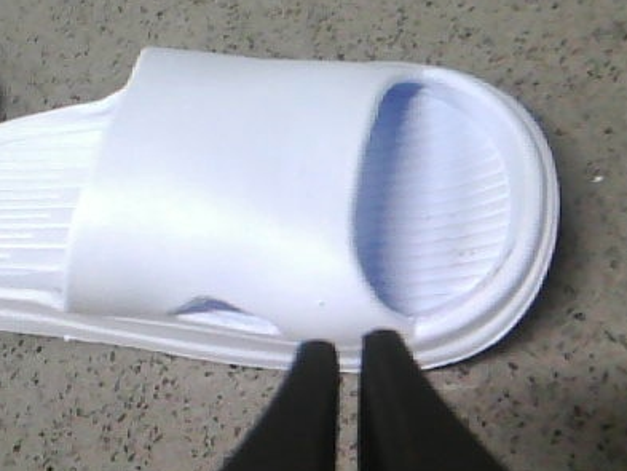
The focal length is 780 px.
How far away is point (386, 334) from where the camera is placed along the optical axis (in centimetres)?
11.5

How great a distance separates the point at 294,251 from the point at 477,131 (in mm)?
65

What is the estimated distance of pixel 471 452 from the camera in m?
0.08

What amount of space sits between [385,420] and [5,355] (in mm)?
231

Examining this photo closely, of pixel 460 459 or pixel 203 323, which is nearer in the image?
pixel 460 459

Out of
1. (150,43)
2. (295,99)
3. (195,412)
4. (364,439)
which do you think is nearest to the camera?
(364,439)

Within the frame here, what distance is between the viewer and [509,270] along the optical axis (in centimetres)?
18.9

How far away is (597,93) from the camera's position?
0.23 m

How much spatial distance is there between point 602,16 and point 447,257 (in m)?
0.10

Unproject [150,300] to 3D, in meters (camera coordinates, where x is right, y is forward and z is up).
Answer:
(-0.044, 0.219, -0.018)

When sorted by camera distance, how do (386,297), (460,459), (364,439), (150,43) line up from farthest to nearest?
(150,43) → (386,297) → (364,439) → (460,459)

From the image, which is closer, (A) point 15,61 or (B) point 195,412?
(B) point 195,412

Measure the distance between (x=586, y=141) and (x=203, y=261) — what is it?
11.6 cm

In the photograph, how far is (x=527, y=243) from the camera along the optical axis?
190 millimetres

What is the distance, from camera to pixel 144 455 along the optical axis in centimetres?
24.5

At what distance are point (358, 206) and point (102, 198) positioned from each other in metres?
0.07

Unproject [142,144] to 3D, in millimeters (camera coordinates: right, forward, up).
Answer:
(-48, 220, 26)

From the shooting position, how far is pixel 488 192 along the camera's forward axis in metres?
0.21

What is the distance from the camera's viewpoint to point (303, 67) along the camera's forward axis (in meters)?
0.23

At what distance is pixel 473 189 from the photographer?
0.706ft

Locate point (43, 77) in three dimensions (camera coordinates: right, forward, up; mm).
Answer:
(-121, 356, 71)

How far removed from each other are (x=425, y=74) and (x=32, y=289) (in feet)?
0.47

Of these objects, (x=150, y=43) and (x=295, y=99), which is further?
(x=150, y=43)
